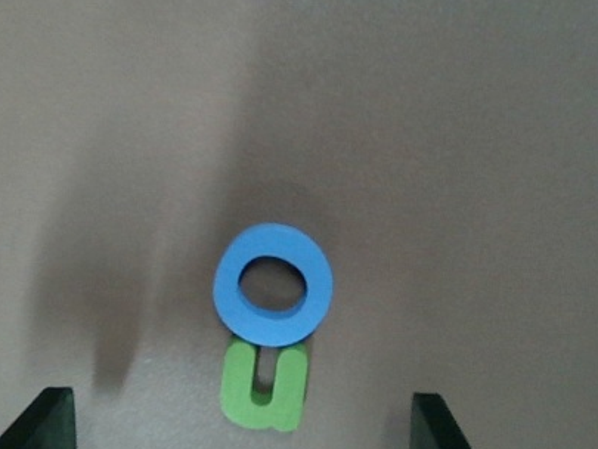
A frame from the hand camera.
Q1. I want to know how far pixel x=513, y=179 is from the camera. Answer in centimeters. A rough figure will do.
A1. Pixel x=513, y=179 sits about 16 cm away.

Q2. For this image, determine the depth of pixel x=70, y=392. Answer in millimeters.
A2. Roughly 147 mm.

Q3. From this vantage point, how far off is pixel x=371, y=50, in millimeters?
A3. It's 155 mm away.

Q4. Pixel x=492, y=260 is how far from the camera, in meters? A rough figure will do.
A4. 0.16 m or so.

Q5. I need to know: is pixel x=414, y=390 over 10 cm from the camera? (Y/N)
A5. Y

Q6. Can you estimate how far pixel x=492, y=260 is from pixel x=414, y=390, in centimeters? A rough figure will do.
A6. Straight line: 4 cm.

